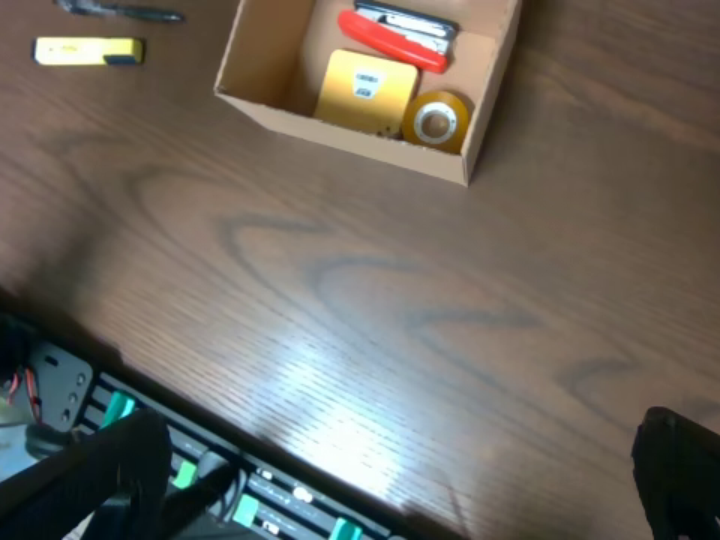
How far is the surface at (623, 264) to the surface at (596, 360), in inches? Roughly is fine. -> around 3 in
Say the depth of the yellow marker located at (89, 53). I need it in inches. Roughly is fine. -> around 19 in
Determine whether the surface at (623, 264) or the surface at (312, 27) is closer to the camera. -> the surface at (623, 264)
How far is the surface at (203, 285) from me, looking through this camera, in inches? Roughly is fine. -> around 18 in
